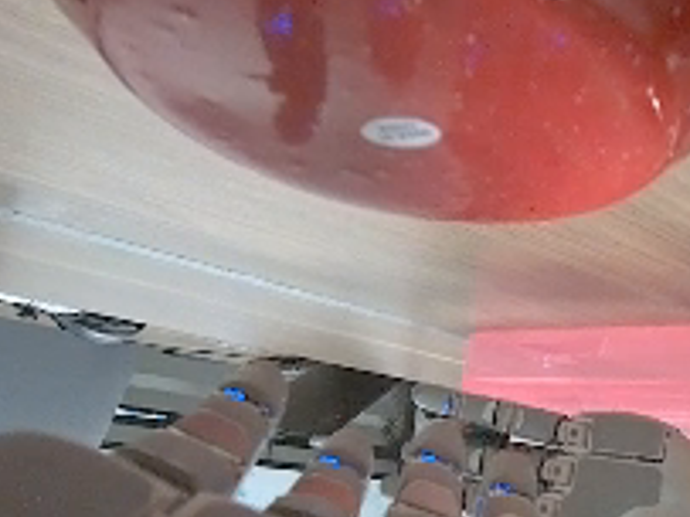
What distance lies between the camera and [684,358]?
0.427 m

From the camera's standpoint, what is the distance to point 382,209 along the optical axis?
0.570 feet

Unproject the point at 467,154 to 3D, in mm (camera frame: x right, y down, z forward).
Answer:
(23, -18, 141)

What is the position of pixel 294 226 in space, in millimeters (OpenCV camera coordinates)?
(-20, -13, 395)

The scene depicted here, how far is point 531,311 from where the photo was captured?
18.60 inches

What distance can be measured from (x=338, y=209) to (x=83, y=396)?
151.3cm

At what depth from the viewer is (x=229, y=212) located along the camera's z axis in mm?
394

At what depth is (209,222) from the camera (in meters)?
0.416

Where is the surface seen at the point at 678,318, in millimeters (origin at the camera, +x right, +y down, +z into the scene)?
(201, 31, 427)

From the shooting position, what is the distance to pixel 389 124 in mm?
137

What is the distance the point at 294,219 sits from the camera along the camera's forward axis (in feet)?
1.264

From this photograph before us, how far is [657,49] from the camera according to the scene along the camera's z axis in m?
0.101

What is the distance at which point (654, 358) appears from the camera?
441 millimetres

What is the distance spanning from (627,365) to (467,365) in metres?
0.131
